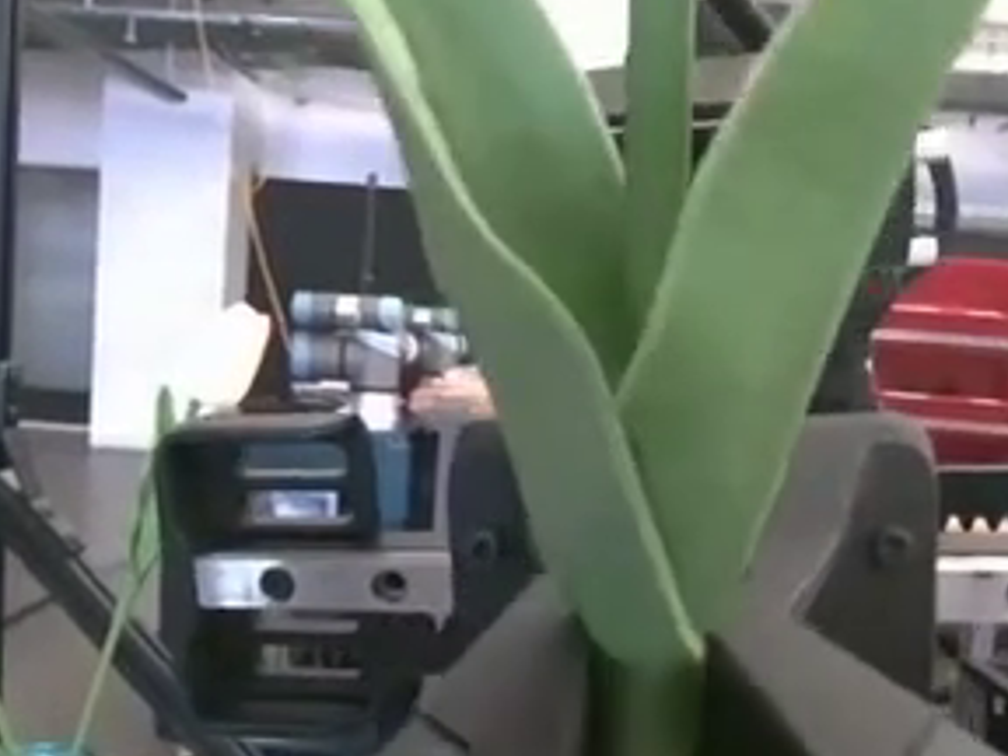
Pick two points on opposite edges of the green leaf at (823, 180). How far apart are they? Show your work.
Real span ≈ 1.4 cm
Endpoints: (718, 134), (888, 208)
Apparent span = sqrt((888 - 718)^2 + (208 - 134)^2) = 185 px
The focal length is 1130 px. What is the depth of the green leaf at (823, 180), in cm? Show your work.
Depth = focal length * real span / apparent span = 1130 * 1.4 / 185 = 8.6 cm
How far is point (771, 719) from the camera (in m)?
0.08
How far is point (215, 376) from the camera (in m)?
0.48
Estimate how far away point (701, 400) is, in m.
0.09
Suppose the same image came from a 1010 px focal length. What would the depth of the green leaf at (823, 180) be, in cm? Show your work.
Depth = focal length * real span / apparent span = 1010 * 1.4 / 185 = 7.6 cm
